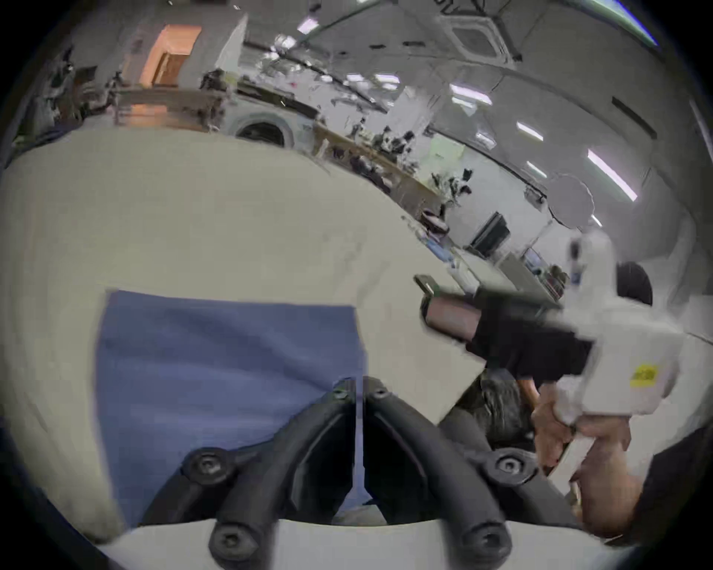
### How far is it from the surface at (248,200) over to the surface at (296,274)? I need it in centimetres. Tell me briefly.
Close to 20.7 centimeters.

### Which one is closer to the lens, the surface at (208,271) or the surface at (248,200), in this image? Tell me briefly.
The surface at (208,271) is closest.

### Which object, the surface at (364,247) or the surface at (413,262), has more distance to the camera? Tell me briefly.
Looks like the surface at (413,262).

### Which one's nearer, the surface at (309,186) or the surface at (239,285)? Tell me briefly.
Closer: the surface at (239,285)

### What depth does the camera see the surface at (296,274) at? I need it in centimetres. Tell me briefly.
27.9 centimeters from the camera.

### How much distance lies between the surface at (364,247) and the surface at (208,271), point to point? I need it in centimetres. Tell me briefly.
Roughly 31.8 centimeters.

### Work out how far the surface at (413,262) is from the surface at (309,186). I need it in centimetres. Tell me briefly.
roughly 37.4 centimeters

